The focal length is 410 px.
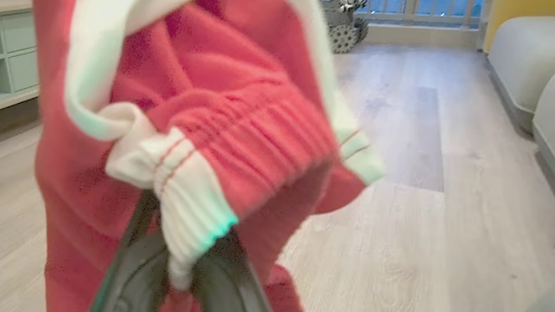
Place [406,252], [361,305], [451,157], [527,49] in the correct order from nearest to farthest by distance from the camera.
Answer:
[361,305]
[406,252]
[451,157]
[527,49]

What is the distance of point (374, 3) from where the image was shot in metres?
3.919

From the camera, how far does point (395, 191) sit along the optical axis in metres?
1.380

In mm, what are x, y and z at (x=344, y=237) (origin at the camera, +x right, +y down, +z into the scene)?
(158, 201, 1142)

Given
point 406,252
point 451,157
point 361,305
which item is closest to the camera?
point 361,305

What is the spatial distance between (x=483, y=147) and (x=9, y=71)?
1.794 m

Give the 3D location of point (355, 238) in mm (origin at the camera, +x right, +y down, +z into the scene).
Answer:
(184, 204, 1140)

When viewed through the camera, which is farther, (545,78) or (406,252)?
(545,78)

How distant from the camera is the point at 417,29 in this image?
3654mm

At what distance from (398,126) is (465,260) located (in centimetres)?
86.3

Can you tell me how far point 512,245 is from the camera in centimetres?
117.7

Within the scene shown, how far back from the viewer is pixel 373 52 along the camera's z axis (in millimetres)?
3337

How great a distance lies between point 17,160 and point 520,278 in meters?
1.485

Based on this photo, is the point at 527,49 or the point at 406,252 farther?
the point at 527,49

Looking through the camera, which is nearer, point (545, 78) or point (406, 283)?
point (406, 283)

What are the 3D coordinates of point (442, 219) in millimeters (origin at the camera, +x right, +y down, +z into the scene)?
(422, 164, 1258)

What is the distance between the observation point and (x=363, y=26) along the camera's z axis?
3.597 m

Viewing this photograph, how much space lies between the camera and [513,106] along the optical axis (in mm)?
1938

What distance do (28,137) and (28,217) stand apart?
630mm

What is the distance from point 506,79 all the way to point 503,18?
0.853 m

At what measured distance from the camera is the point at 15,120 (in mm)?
1704

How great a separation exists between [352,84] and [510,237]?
4.595 feet

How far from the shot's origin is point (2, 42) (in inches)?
52.63
